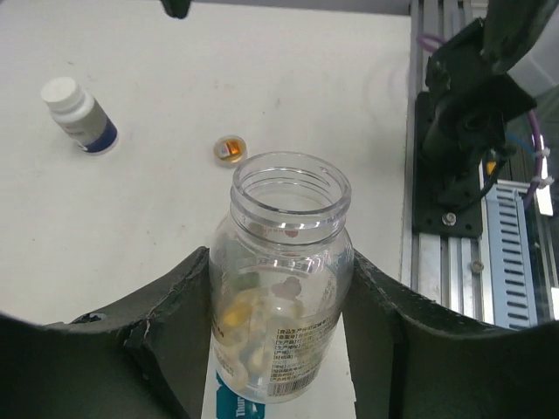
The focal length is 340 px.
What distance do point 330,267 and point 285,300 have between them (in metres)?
0.016

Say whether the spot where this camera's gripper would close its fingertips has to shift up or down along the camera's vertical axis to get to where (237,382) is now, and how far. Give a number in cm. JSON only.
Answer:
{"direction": "down", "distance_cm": 4.5}

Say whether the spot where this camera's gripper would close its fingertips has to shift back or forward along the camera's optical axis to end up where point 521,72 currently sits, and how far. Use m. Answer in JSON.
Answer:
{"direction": "forward", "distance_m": 0.098}

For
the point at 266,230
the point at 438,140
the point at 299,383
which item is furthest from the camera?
the point at 438,140

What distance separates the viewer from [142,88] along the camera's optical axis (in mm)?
480

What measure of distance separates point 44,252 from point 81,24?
0.399 m

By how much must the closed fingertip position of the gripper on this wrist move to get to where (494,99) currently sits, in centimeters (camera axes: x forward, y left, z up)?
(11.9, -17.0, 10.8)

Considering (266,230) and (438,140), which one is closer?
(266,230)

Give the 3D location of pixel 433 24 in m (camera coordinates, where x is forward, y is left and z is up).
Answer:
(0.506, -0.230, 0.283)

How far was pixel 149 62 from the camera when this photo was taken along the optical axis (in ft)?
1.650

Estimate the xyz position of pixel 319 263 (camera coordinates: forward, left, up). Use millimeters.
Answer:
(97, -11, -14)

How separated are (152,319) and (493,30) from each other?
0.949ft

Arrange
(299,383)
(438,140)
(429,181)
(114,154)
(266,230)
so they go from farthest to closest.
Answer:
(114,154) → (429,181) → (438,140) → (299,383) → (266,230)

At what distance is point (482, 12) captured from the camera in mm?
515

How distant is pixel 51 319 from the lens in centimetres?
34.2

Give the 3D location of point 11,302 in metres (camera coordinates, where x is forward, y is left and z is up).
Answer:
(0.352, 0.279, -0.093)

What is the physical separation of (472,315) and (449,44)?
0.819 ft

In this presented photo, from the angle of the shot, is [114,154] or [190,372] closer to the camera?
[190,372]

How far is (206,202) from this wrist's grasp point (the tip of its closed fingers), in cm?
25.7

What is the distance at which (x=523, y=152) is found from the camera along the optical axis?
0.399m

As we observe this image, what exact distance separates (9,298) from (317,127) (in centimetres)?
39.2

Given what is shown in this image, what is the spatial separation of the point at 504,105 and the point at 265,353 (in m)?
0.279

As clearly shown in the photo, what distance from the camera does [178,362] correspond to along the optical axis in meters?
0.090

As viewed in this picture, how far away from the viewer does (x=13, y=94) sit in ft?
1.609

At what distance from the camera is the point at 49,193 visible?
41.0 centimetres

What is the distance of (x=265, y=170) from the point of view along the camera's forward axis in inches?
4.18
